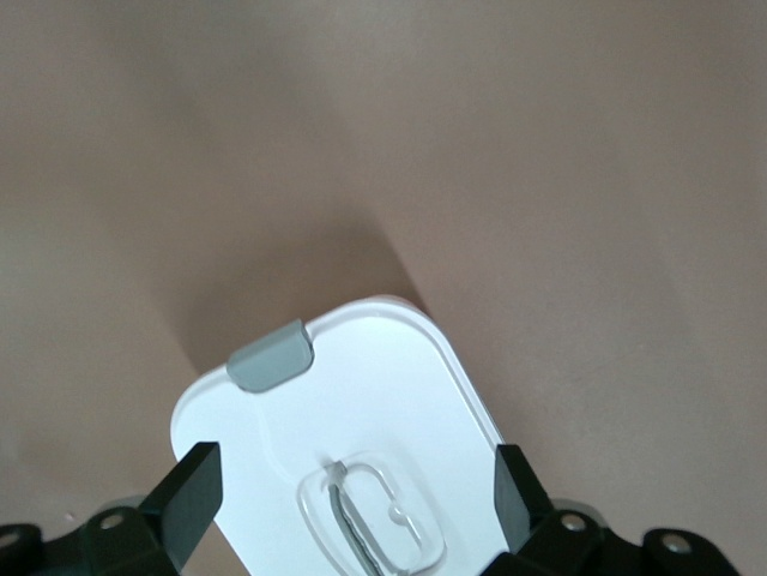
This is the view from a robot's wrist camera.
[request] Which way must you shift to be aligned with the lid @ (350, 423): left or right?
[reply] Left.
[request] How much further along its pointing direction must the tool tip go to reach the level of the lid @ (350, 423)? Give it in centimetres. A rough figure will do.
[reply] 17 centimetres.
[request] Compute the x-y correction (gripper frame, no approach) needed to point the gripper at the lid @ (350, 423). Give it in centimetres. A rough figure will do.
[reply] 2 centimetres to the left; 5 centimetres down.
